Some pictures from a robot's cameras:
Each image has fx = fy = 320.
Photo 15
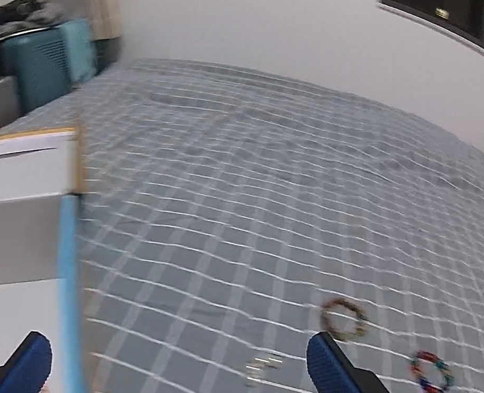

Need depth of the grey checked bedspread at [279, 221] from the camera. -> The grey checked bedspread at [279, 221] sits about 0.515m away.
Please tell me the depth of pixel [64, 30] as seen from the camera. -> Depth: 0.907m.
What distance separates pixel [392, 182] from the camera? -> It's about 0.749m away.
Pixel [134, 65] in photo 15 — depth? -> 1.119m, roughly.
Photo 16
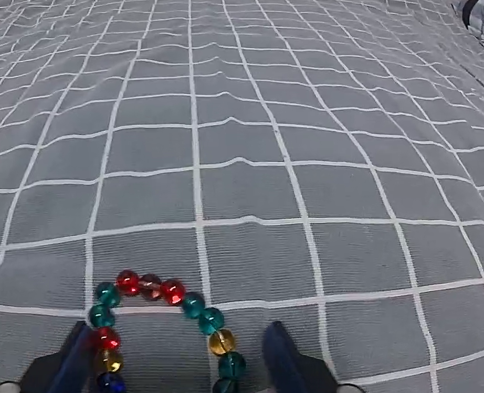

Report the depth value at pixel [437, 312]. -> It's about 0.123m away.
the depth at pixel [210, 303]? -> I'd say 0.117m.
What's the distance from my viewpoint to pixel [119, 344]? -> Estimated at 0.103m.
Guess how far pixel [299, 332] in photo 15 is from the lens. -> Roughly 0.335m.
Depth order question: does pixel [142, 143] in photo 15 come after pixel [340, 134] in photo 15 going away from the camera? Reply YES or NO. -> NO
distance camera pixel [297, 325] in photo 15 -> 0.343m.
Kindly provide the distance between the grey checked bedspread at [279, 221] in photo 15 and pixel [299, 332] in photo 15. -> Best guess: 0.211m.
